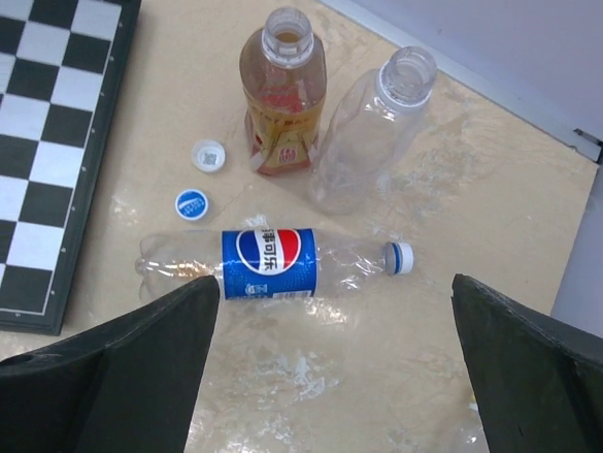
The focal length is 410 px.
Carrying the Pepsi bottle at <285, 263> to the blue cap at <191, 204> means a horizontal move to the left in the frame.
Direction to move the gripper sideways, away from the white cap at <207, 153>: right.
The Pepsi bottle, compared to the chessboard at <65, 33>, appears on the right side in the image.
Vertical direction of the chessboard at <65, 33> from the Pepsi bottle in the frame: up
The chessboard at <65, 33> is the target; the vertical direction the blue cap at <191, 204> needs to travel in the image is up.
In image terms, the vertical direction the white cap at <207, 153> must move to reach the chessboard at <65, 33> is up.
